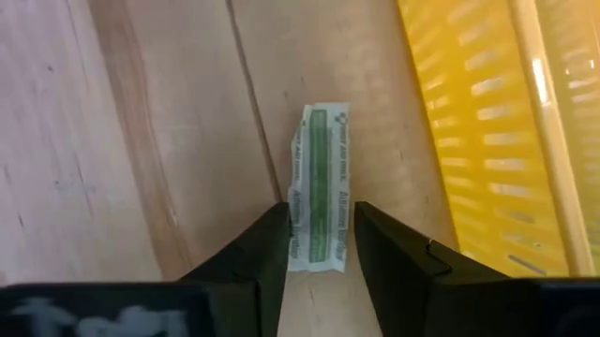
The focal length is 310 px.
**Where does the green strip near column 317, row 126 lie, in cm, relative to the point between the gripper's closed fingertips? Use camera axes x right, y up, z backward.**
(-0.4, 3.1, 1.0)

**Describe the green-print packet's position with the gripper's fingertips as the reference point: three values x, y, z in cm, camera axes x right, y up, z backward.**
(-0.3, 1.1, 0.9)

